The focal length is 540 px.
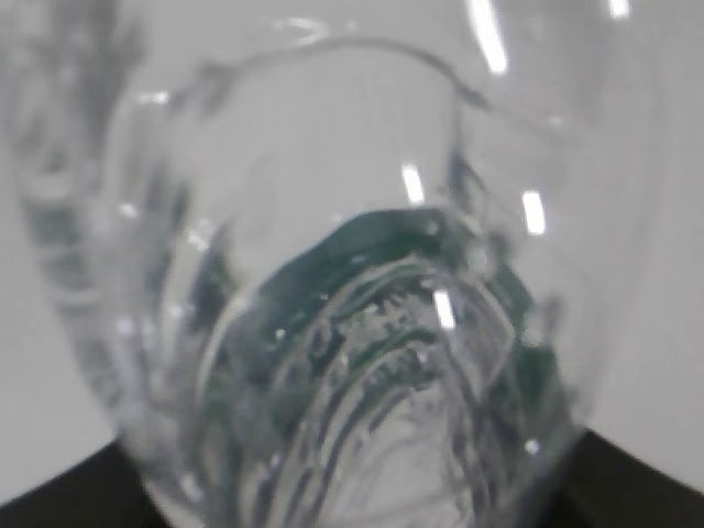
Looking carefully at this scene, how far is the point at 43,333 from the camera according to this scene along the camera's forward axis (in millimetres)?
303

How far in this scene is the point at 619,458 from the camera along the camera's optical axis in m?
0.072

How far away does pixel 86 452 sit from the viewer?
338mm

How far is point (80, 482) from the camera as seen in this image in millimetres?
69

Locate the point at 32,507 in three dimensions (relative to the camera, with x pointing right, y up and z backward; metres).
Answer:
(-0.037, -0.030, -0.062)

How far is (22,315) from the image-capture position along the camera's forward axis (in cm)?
29.3

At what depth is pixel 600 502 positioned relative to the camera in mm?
62

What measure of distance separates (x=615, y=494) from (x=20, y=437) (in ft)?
1.100

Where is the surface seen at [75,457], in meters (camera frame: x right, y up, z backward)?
(-0.172, -0.131, -0.335)

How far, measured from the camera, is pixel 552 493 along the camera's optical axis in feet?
0.225

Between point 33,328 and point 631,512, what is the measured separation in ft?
1.039

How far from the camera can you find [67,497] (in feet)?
0.213

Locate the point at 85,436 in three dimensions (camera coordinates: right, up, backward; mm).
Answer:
(-166, -119, -336)

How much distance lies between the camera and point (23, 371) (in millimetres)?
300
